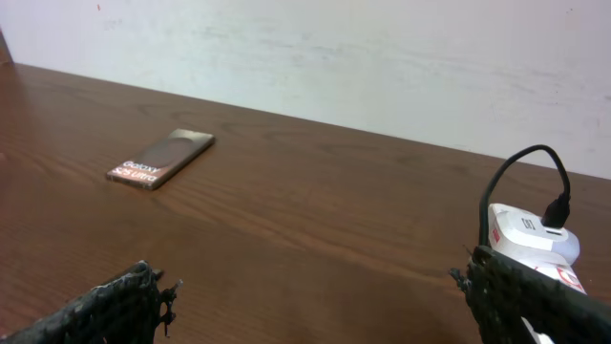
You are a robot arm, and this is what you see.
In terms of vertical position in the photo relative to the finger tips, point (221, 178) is further up.
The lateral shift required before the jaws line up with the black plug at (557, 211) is 24.1 cm to the right.
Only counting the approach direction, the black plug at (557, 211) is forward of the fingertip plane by 17.9 cm.
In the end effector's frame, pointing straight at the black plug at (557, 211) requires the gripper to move down.
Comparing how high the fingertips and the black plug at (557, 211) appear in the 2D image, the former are lower.
